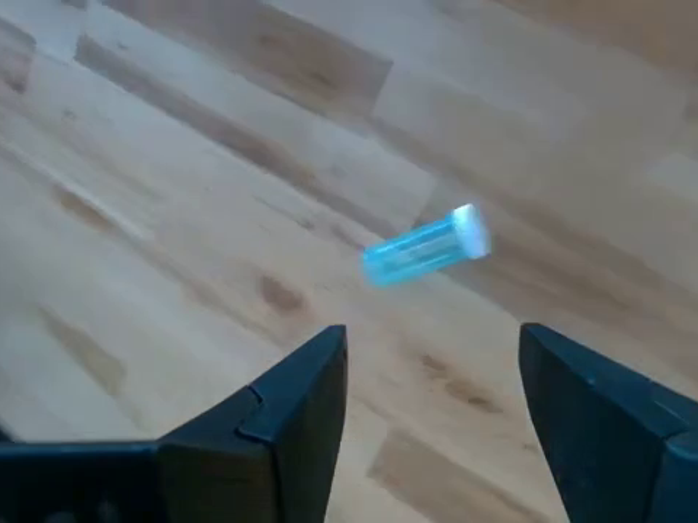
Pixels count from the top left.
Pixel [403, 276] — depth (metres)?
approx. 0.251 meters

Pixel [83, 237] — depth (metres)?
approx. 0.367 meters

Pixel [637, 443] — depth (metres)?
approx. 0.060 meters

Pixel [326, 51] — depth (metres)?
approx. 0.265 meters

Pixel [245, 182] — depth (metres)?
approx. 0.298 meters

Pixel [605, 468] — depth (metres)?
approx. 0.067 meters

how far is pixel [245, 182] from pixel [403, 276] in real life
Use metres.
approx. 0.119 meters

Is the camera more than 0.56 meters away from pixel [277, 193]?
no

